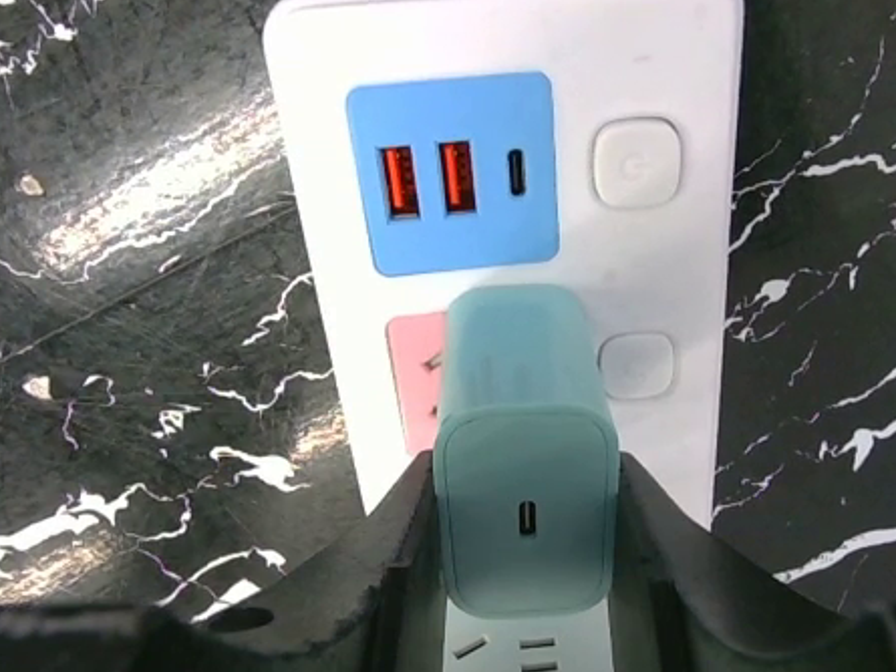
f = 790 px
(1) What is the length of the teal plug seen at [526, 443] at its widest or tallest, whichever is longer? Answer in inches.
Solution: Roughly 2.3 in.
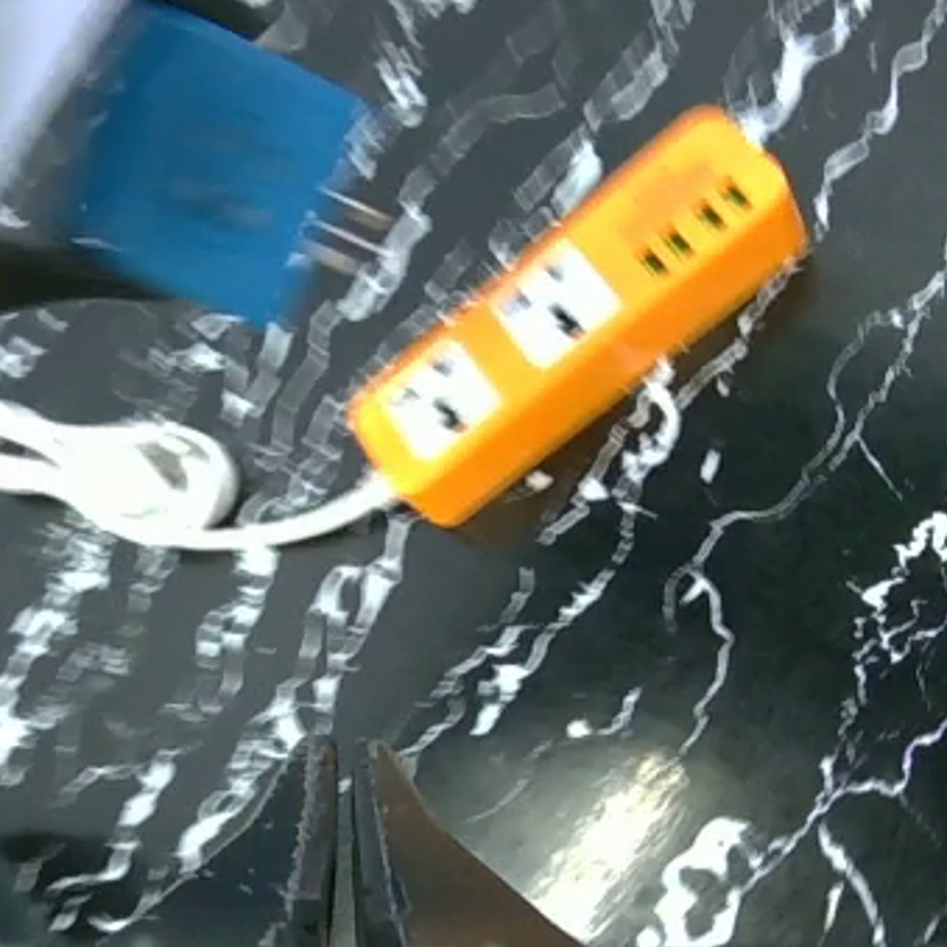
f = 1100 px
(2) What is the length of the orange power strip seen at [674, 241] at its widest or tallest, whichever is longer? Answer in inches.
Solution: Roughly 6.2 in.
